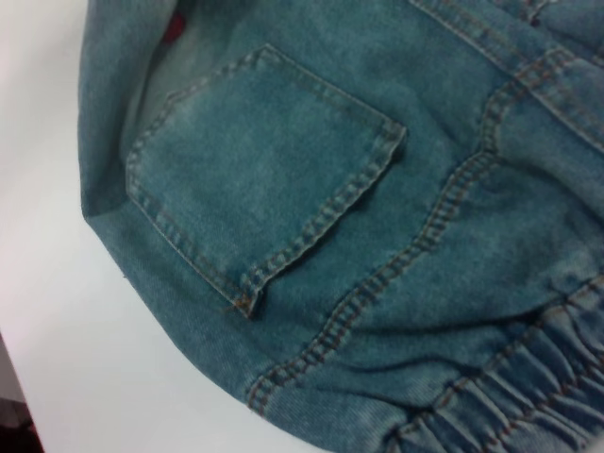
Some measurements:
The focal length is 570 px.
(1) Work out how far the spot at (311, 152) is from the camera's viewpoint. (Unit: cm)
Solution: 27
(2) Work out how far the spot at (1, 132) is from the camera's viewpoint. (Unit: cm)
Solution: 37
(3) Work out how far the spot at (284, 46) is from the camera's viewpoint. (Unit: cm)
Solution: 31
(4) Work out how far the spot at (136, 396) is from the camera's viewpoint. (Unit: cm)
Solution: 26
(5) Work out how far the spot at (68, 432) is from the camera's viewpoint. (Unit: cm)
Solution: 26
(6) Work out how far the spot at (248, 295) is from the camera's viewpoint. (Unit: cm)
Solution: 25
